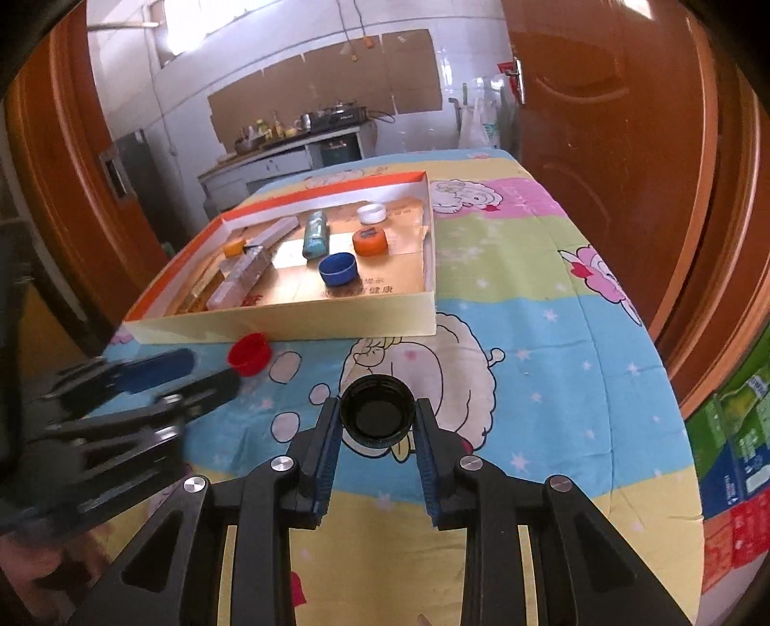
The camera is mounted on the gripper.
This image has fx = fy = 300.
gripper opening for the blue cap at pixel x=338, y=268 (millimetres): 30
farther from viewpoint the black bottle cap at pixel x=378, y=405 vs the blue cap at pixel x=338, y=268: blue cap
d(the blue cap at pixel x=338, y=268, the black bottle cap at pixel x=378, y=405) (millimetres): 144
